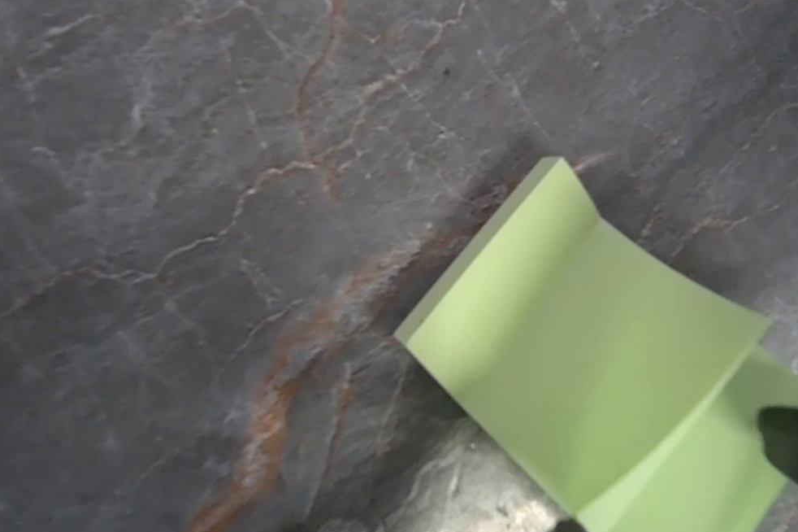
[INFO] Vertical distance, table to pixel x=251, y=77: 0.0cm
